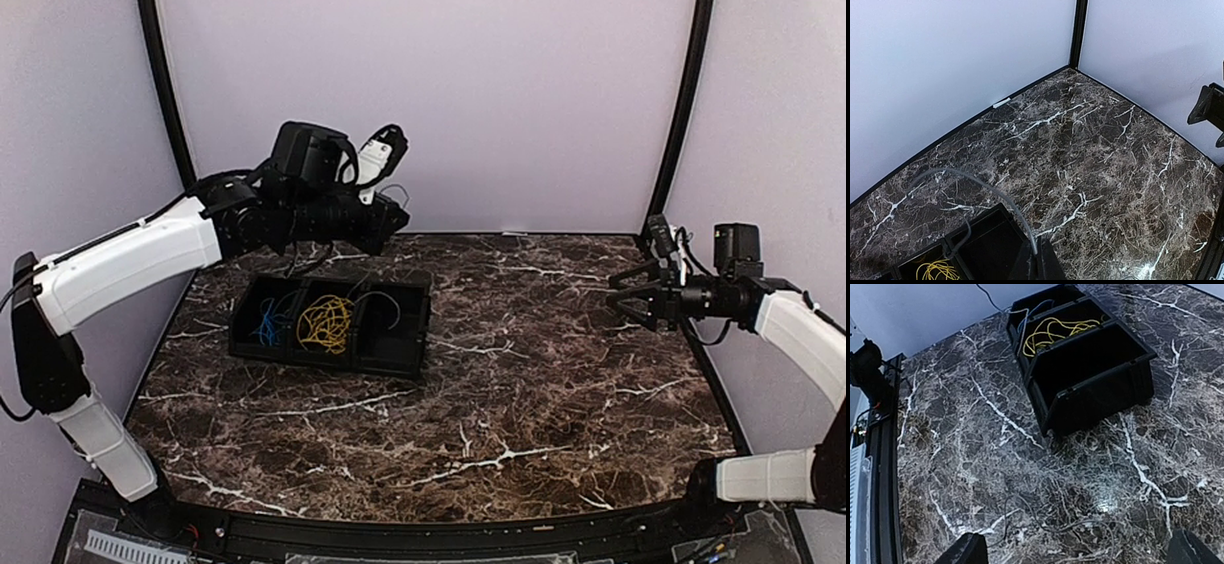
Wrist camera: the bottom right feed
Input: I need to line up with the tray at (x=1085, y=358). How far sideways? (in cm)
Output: Looks like 1.3 centimeters right.
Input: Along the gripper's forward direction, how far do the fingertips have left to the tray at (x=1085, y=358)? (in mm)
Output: About 425 millimeters, forward only.
